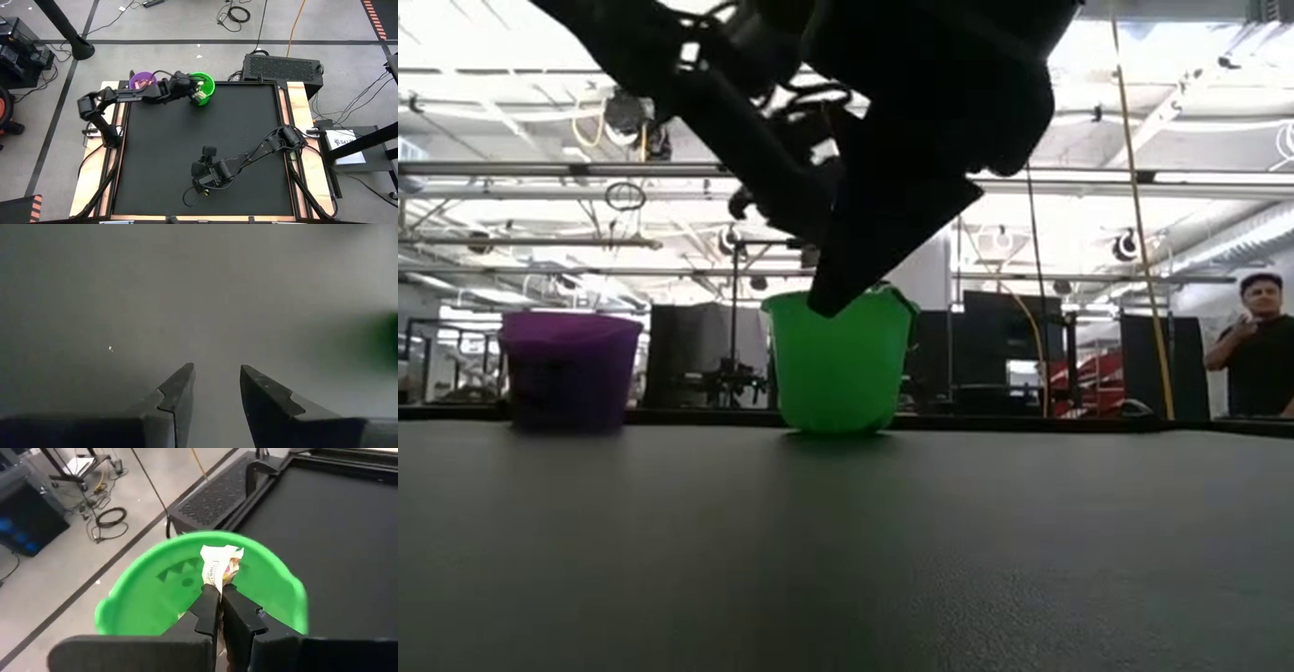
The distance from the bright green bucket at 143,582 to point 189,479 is 82.5 inches.
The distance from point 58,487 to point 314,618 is 122.2 inches.
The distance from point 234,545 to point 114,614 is 5.0 inches.
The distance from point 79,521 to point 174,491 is 40.5 inches.
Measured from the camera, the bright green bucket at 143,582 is 8.2 inches away.
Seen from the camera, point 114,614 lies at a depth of 6.6 inches.
